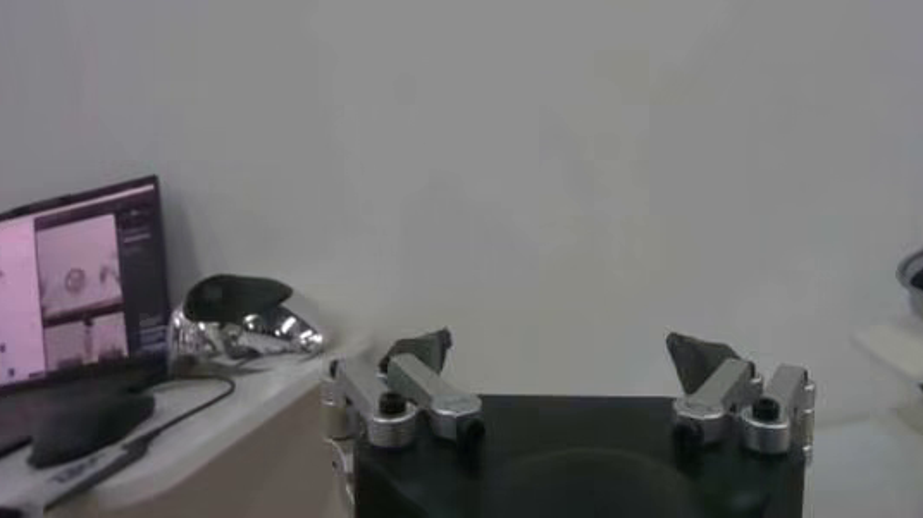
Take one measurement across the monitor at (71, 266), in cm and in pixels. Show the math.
Real size ≈ 25.8 cm
Edge pixels: (65, 197), (81, 373)
Apparent size = √((81 - 65)² + (373 - 197)²) = 177 px
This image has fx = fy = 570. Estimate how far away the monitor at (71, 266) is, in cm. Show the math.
Depth = focal length · real size / apparent size = 570 · 25.8 / 177 = 83.1 cm
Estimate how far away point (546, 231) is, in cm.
71.6
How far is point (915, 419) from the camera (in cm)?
37.1
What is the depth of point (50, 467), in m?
0.45
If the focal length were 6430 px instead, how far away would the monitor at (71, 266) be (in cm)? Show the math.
Depth = focal length · real size / apparent size = 6430 · 25.8 / 177 = 937.3 cm
